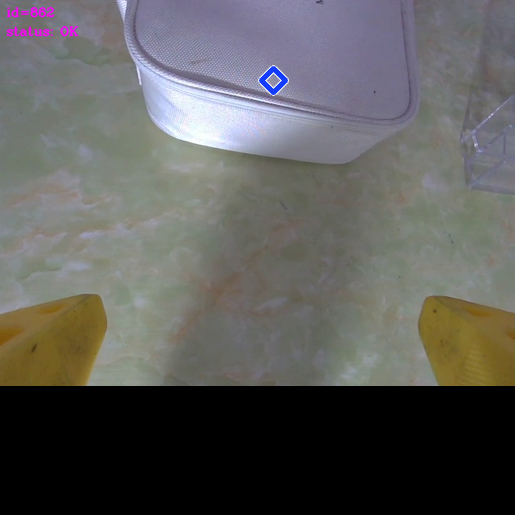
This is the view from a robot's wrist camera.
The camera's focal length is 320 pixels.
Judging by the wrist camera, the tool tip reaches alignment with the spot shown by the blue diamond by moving up.
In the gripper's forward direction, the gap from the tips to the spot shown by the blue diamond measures 0.162 meters.
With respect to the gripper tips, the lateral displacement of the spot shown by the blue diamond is 0.007 meters right.
